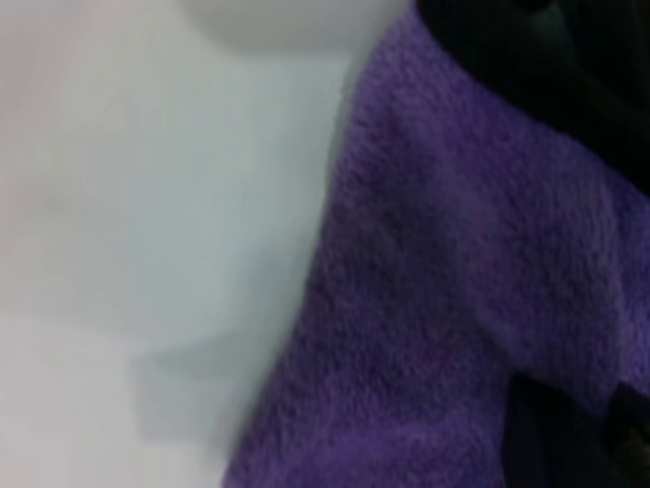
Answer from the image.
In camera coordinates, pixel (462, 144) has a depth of 11.8 centimeters.
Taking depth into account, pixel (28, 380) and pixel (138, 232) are 4.2 centimeters apart.
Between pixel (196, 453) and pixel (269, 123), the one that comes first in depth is pixel (269, 123).
